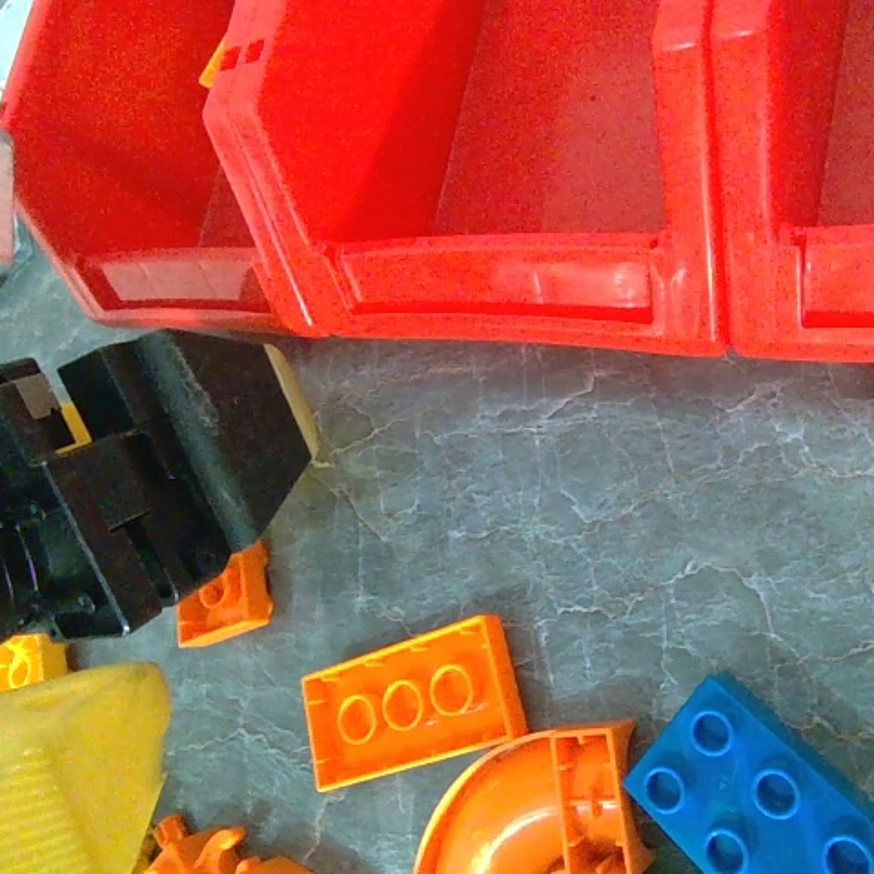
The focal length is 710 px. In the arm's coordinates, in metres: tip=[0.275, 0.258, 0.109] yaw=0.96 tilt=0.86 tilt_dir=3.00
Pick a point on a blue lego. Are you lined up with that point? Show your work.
Blue lego: at (765, 802)
Where the gripper would land, going straight down: (706, 671)
Offset right in the image ≈ 0.015 m
Offset up in the image ≈ -0.025 m
Image right, in the arm's axes = (cos(yaw), sin(yaw)) = (cos(0.96), sin(0.96)) = (0.574, 0.819)
Image up, in the arm's axes = (-sin(yaw), cos(yaw)) = (-0.819, 0.574)
Move = offset right × image right + offset up × image up = 0.015 × (0.574, 0.819) + (-0.025) × (-0.819, 0.574) = (0.029, -0.002) m
Goal = tip + move = (0.275, 0.258) + (0.029, -0.002) = (0.304, 0.256) m
Distance to move = √(0.029² + (-0.002)²) = 0.029 m
Lined up (within 0.02 m)? 0.029 ≥ 0.02, so no
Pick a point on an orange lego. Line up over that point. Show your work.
Orange lego: at (414, 698)
Where the gripper would land, going straight down: (706, 671)
Offset right in the image ≈ -0.078 m
Offset up in the image ≈ -0.008 m
Image right, in the arm's axes = (cos(yaw), sin(yaw)) = (cos(0.96), sin(0.96)) = (0.574, 0.819)
Image up, in the arm's axes = (-sin(yaw), cos(yaw)) = (-0.819, 0.574)
Move = offset right × image right + offset up × image up = -0.078 × (0.574, 0.819) + (-0.008) × (-0.819, 0.574) = (-0.038, -0.068) m
Goal = tip + move = (0.275, 0.258) + (-0.038, -0.068) = (0.237, 0.190) m
Distance to move = √((-0.038)² + (-0.068)²) = 0.078 m
Lined up already (within 0.02 m)? 0.078 ≥ 0.02, so no
